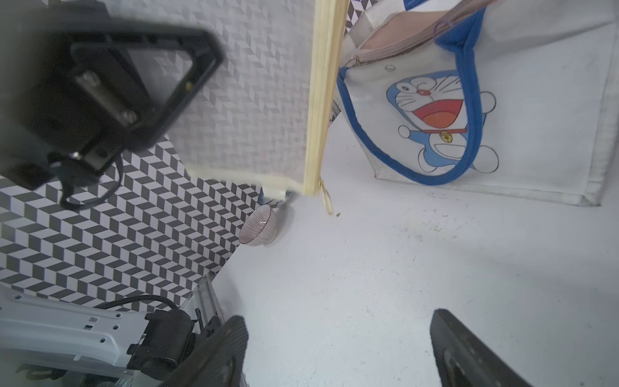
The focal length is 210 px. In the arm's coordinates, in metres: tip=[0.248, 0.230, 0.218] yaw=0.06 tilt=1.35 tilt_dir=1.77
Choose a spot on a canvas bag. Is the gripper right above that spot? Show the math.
Canvas bag: at (478, 98)
Where the gripper would land: below the image
Offset right in the image ≈ 0.130 m
Offset up in the image ≈ 0.166 m
Image right, in the arm's axes = (cos(yaw), sin(yaw)) = (cos(0.06), sin(0.06)) = (0.998, 0.060)
Image up, in the arm's axes = (-sin(yaw), cos(yaw)) = (-0.060, 0.998)
Move = offset right * image right + offset up * image up = 0.130 * (0.998, 0.060) + 0.166 * (-0.060, 0.998) = (0.120, 0.173) m
New position = tip + move = (0.248, 0.230) + (0.120, 0.173) = (0.368, 0.403) m
Length of the move = sqrt(0.120^2 + 0.173^2) = 0.211 m
Lined up (within 0.02 m)? 0.211 >= 0.02, so no
